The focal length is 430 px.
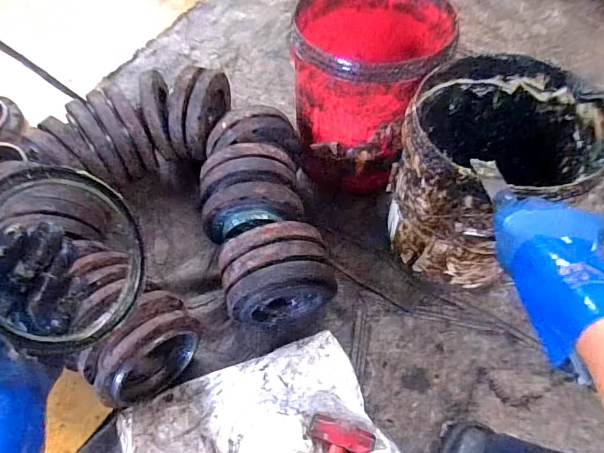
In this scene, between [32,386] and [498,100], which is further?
[498,100]

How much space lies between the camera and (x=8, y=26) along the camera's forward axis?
1.291m

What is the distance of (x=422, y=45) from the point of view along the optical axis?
0.960 m

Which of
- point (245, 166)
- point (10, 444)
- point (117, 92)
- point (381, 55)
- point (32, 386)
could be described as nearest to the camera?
point (10, 444)

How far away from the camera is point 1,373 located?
28.3 cm

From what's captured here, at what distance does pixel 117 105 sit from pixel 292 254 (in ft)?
1.644

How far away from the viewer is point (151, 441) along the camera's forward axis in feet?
2.245

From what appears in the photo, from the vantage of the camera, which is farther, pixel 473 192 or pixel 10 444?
pixel 473 192

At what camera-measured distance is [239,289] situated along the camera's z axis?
0.716m

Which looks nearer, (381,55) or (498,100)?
(498,100)

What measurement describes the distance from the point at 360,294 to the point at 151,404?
44.9cm

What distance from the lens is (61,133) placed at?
2.799ft

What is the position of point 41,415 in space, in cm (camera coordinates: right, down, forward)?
(-19.6, 14.2, 30.3)

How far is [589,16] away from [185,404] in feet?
5.107

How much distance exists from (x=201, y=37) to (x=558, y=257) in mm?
1189

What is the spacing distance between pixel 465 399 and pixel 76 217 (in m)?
0.789

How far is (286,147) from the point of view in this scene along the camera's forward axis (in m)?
0.919

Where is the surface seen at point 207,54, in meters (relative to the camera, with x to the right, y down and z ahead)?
(-0.269, -0.477, 1.275)

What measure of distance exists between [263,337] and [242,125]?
0.414 m

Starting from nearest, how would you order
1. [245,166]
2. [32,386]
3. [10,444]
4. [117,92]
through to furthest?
1. [10,444]
2. [32,386]
3. [245,166]
4. [117,92]

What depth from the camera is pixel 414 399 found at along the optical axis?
2.556ft

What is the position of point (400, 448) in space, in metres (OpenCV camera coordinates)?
(0.169, 0.383, 0.720)

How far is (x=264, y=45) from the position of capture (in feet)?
4.298
